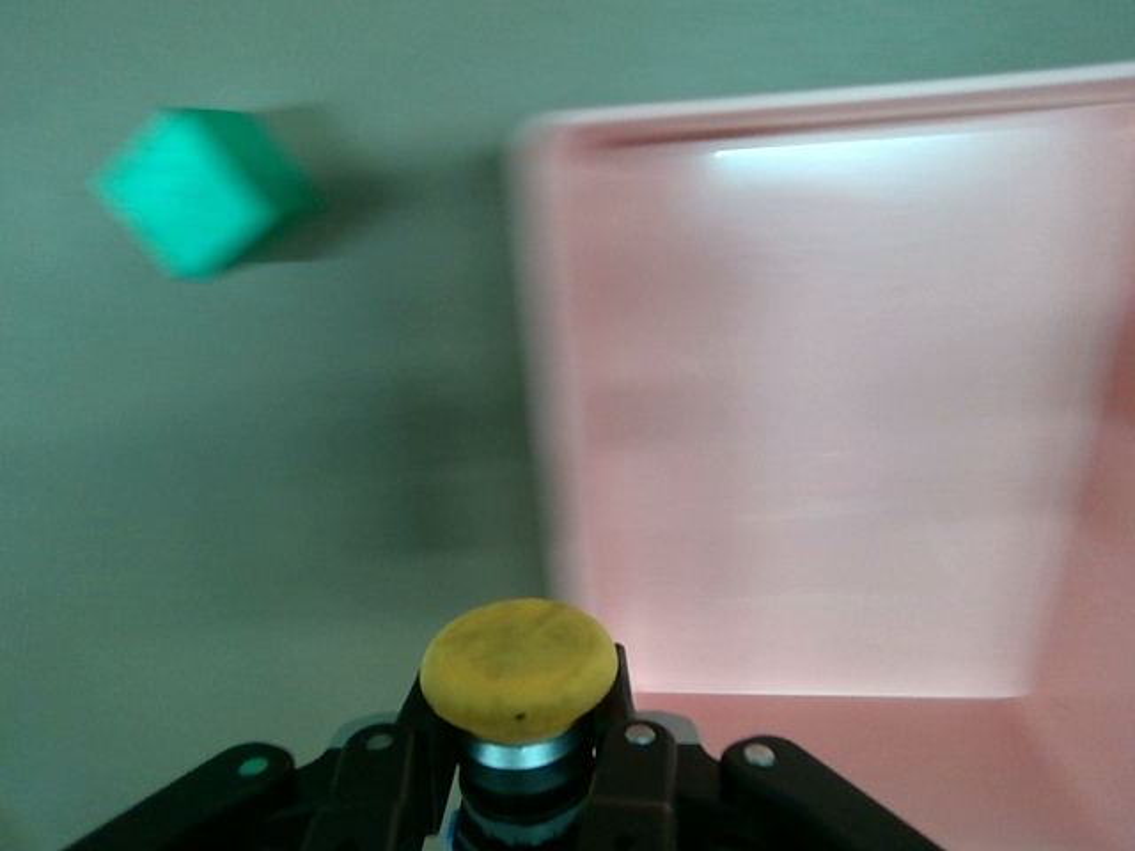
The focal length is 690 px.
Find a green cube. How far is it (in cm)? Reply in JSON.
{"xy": [203, 185], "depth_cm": 26.5}
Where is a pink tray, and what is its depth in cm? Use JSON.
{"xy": [834, 318], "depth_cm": 30.7}
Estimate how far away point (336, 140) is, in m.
0.301
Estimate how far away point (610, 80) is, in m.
0.278
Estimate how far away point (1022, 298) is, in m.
0.294
